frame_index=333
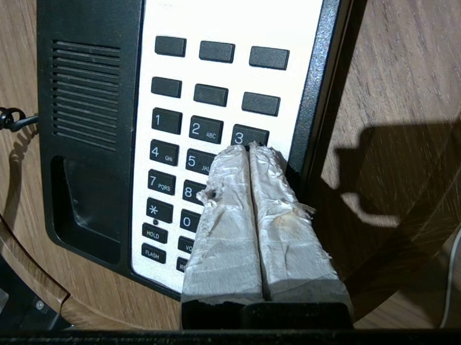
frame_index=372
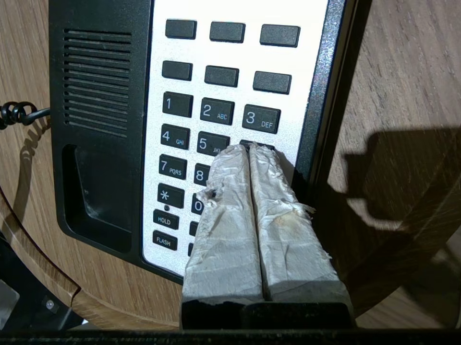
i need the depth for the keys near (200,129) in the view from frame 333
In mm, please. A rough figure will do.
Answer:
137
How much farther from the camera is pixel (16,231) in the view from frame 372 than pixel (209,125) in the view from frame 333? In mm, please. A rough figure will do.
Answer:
125
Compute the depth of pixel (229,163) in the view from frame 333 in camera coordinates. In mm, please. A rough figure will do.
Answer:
111
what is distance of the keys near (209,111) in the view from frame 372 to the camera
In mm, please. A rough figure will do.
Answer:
138
